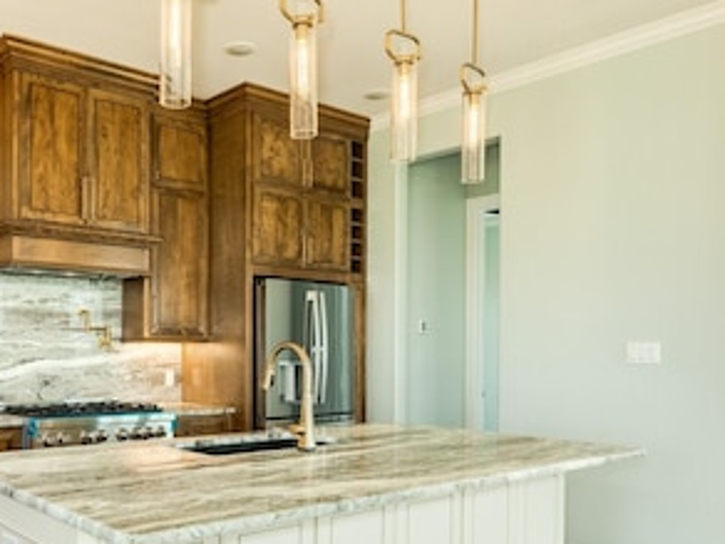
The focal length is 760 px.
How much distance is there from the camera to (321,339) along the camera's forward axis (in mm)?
4819

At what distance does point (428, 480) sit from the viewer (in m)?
2.06

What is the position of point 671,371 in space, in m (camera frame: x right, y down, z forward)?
(1.41, 0.49, 3.95)

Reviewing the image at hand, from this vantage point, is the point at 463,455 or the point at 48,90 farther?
the point at 48,90

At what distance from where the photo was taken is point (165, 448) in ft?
8.18

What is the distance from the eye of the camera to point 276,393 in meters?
4.54

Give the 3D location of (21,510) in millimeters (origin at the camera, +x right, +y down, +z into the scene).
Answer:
(-883, 619, 1788)

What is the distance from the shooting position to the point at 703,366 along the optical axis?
12.7 feet

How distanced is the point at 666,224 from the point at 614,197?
289 mm

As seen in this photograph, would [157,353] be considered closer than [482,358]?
Yes

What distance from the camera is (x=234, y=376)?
4.45 metres

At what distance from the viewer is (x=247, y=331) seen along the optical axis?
4426 mm

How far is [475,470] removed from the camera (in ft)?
7.38

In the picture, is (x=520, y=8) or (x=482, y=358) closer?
(x=520, y=8)

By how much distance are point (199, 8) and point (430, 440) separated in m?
2.19

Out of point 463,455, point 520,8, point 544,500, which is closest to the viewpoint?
point 463,455

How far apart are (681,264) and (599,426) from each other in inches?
34.5

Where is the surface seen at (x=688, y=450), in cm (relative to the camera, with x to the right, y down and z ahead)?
(148, 86, 386)

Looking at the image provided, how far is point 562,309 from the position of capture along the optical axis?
4325 mm

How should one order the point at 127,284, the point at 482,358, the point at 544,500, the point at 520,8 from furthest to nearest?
the point at 482,358, the point at 127,284, the point at 520,8, the point at 544,500

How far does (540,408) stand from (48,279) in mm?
2878

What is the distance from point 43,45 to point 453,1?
6.60ft

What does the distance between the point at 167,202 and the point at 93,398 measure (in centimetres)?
128
